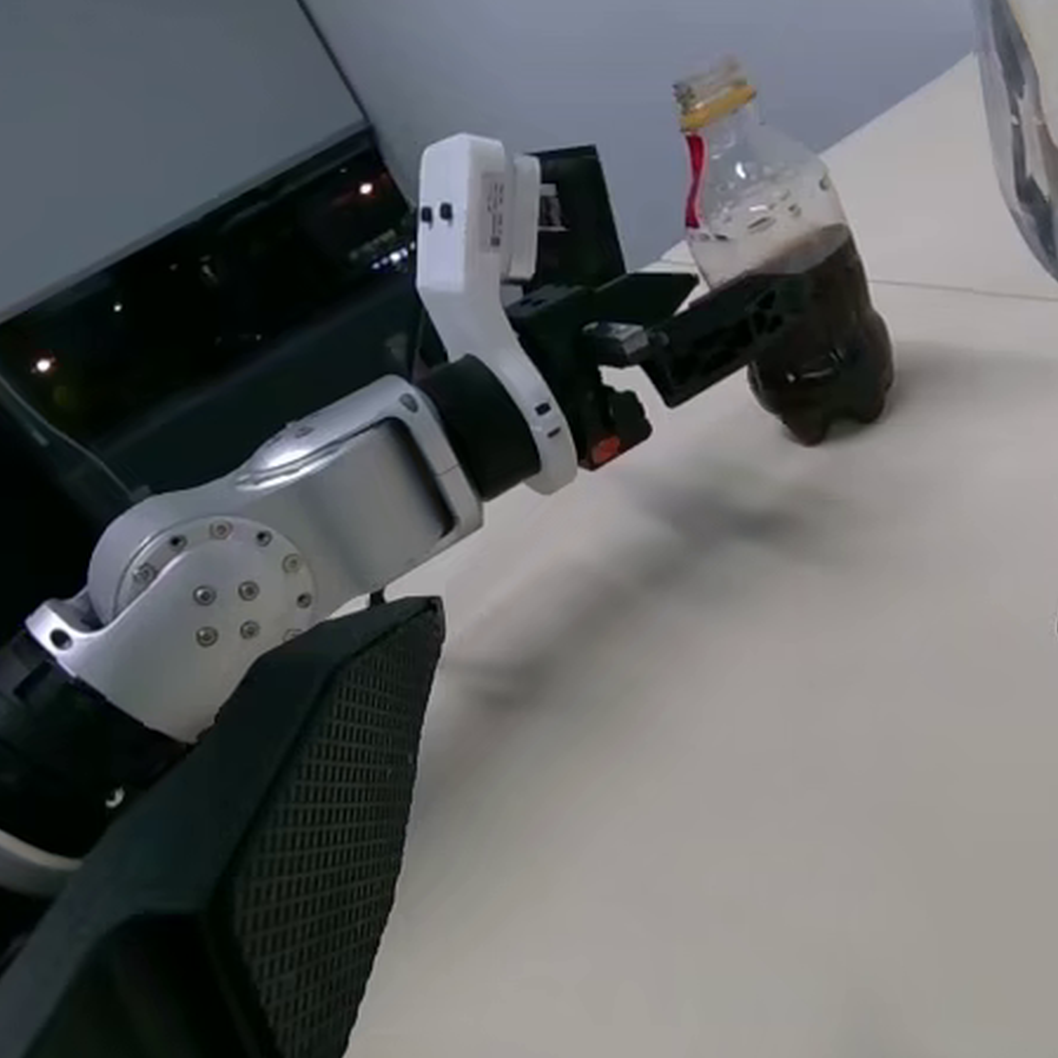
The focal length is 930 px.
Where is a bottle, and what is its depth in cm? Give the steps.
Position in the image: (762, 201)
Edge pixels: (704, 73), (842, 418)
Size in pixels = sqrt((842 - 704)^2 + (418 - 73)^2) = 372 px
True size: about 14.5 cm
Distance = focal length * true size / size in pixels = 930 * 14.5 / 372 = 36.2 cm
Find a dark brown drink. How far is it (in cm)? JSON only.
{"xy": [830, 373], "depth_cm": 37.8}
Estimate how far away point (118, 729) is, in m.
0.253
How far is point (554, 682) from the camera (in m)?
0.347
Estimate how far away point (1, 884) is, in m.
0.253
